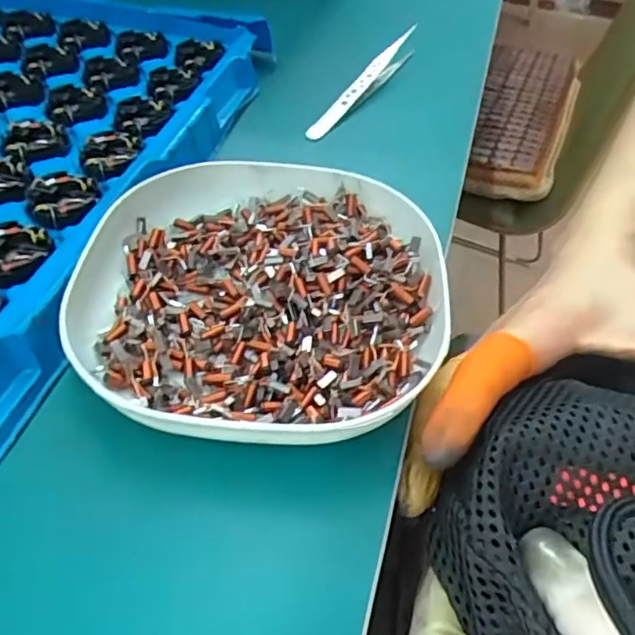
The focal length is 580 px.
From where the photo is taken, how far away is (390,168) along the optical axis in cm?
143.9

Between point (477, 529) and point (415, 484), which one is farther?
point (415, 484)

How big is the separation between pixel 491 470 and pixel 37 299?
0.161 meters

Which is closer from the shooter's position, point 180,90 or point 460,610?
point 460,610

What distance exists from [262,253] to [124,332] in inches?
2.55

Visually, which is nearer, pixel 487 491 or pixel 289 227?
pixel 487 491

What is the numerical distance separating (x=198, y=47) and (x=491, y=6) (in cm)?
126.0

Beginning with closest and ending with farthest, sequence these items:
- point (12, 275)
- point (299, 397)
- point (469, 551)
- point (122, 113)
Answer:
point (469, 551) < point (299, 397) < point (12, 275) < point (122, 113)

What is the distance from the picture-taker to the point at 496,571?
0.524 feet

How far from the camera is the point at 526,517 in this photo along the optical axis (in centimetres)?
17.7

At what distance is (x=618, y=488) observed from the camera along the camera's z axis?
6.80 inches

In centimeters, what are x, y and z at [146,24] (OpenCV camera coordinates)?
(-10.9, -18.8, 37.4)

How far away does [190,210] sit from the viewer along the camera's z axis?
257 mm

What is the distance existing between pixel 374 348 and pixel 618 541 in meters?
0.095

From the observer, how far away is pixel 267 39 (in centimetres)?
37.9

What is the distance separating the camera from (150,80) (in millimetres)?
330

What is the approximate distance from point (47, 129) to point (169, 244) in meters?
0.107

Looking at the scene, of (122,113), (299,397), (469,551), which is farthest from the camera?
(122,113)

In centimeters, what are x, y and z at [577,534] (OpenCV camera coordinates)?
(7.8, 6.5, 17.4)

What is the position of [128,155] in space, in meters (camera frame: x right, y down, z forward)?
(-0.091, -0.077, 0.279)

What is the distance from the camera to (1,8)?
1.266 feet

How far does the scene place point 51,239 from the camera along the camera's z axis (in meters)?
0.243

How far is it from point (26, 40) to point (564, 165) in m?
0.630
